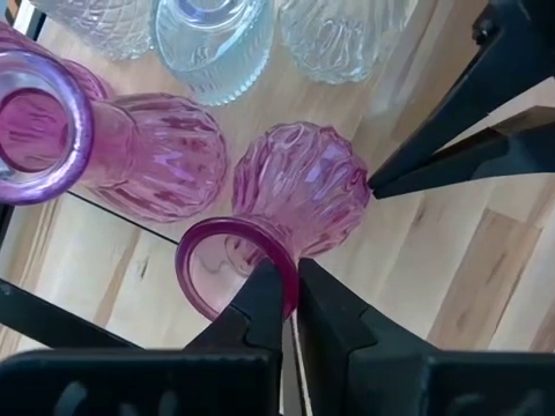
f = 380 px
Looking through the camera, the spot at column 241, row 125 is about 22.2 cm away.
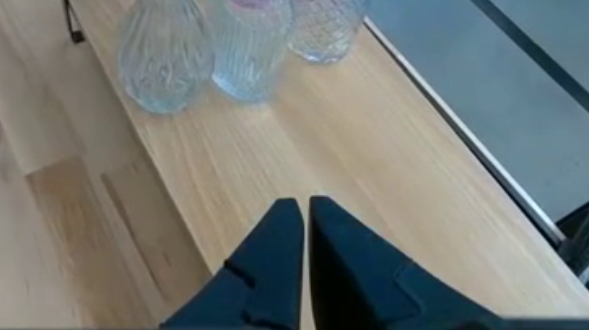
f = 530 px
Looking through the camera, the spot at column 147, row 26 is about 27.3 cm away.
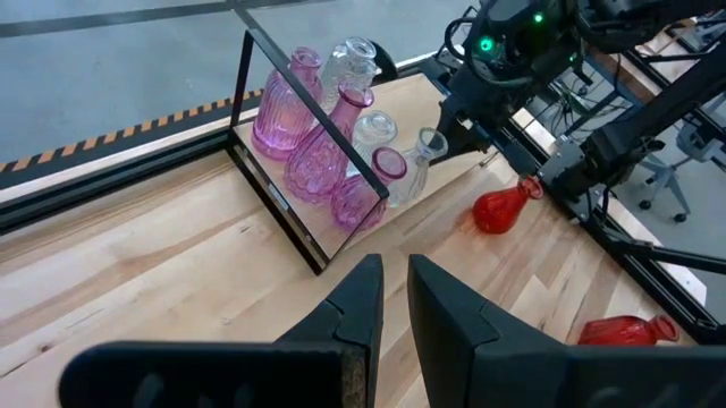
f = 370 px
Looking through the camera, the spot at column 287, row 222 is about 43.1 cm away.
